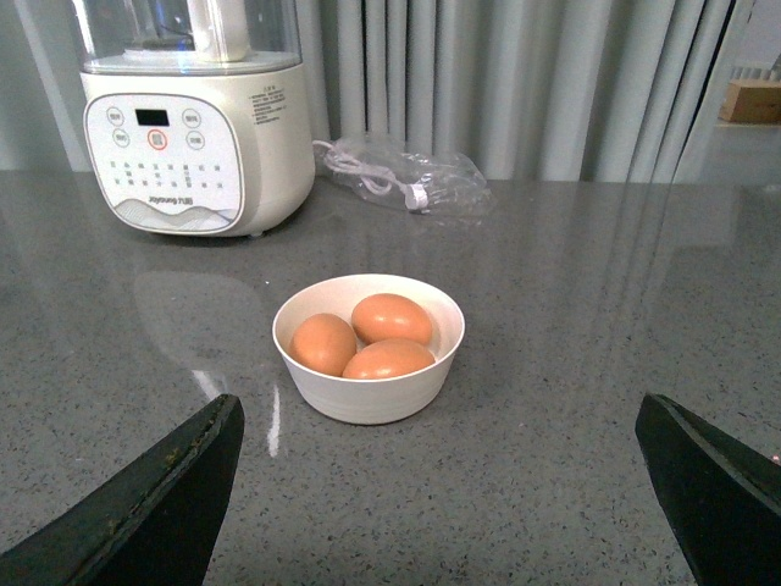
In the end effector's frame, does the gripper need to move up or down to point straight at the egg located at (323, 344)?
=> down
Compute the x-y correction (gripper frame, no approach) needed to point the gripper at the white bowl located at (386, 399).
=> left: 1.1 cm; down: 11.6 cm
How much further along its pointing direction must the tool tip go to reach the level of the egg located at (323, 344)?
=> 16.6 cm
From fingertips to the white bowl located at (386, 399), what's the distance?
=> 17.6 cm
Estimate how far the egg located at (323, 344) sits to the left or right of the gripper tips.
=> left: 5.0 cm
